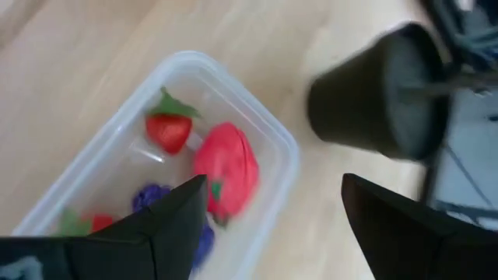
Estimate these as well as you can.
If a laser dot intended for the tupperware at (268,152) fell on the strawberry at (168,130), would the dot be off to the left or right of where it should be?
Left.
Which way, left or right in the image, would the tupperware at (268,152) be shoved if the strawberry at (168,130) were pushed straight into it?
Right.
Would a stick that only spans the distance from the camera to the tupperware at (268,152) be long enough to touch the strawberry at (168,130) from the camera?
Yes.
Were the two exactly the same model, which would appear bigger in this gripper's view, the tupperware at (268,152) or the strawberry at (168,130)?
The strawberry.
